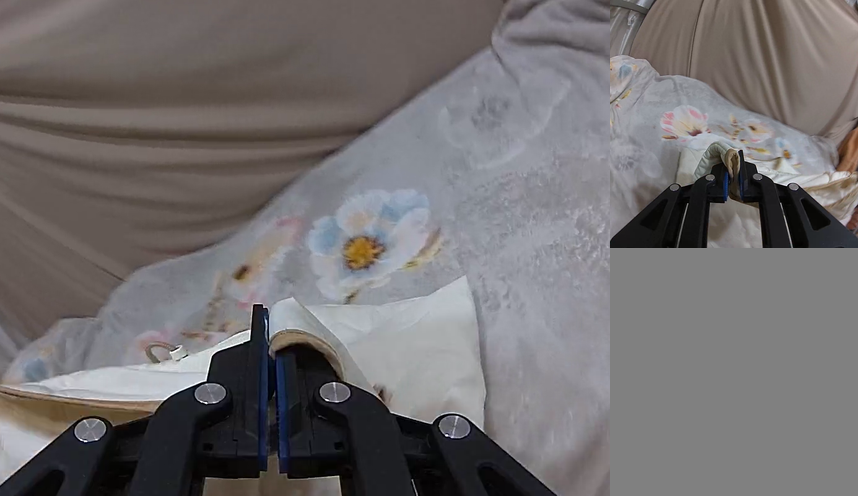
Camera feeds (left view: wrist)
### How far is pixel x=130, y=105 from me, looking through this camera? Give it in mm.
548 mm

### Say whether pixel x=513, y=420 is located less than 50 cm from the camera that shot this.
yes

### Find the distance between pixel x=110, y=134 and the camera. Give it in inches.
22.9 in

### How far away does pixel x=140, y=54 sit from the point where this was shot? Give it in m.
0.485 m

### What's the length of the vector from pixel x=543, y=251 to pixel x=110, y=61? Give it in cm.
61.8 cm

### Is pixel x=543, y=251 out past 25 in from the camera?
no

